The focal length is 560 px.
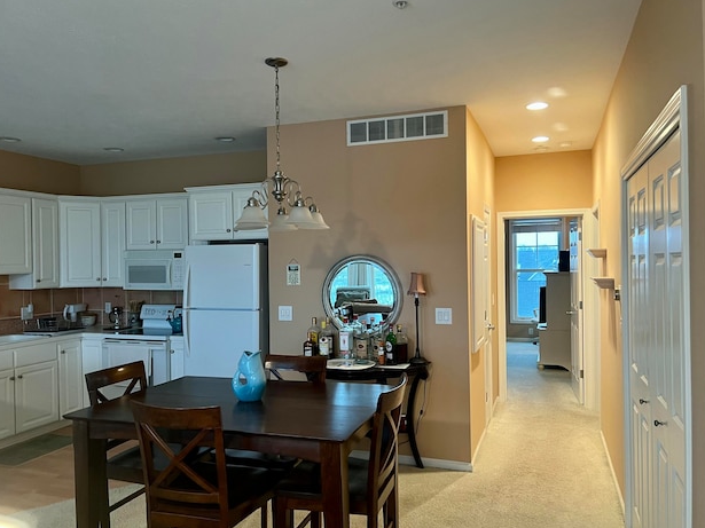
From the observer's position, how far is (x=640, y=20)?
8.45 ft

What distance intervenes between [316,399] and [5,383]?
3379 millimetres

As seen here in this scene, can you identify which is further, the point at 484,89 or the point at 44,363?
the point at 44,363

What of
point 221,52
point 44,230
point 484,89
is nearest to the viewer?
point 221,52

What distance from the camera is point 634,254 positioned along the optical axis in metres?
2.88

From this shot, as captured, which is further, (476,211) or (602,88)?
(476,211)

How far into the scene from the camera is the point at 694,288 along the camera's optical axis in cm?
164

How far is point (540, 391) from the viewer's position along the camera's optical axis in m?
6.75

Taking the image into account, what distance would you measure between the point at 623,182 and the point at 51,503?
4.06 m

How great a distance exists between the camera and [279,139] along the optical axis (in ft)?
15.0

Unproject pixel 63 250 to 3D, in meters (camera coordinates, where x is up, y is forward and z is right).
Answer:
(0.14, 5.68, -2.91)

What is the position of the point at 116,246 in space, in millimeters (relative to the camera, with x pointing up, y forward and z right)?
(178, 5831, -2447)

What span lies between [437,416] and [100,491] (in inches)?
93.4

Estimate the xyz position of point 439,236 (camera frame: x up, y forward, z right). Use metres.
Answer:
(0.20, 4.16, 0.64)

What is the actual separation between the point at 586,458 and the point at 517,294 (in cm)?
687

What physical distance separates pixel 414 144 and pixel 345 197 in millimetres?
664

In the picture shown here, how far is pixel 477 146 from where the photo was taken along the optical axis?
15.1 feet

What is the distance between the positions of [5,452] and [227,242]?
2.52m

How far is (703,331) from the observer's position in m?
1.57

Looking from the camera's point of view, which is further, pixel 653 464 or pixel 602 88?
pixel 602 88

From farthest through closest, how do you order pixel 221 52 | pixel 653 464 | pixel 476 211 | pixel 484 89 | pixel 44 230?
pixel 44 230
pixel 476 211
pixel 484 89
pixel 221 52
pixel 653 464

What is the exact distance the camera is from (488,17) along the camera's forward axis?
263 centimetres

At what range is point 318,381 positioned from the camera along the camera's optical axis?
3.31m
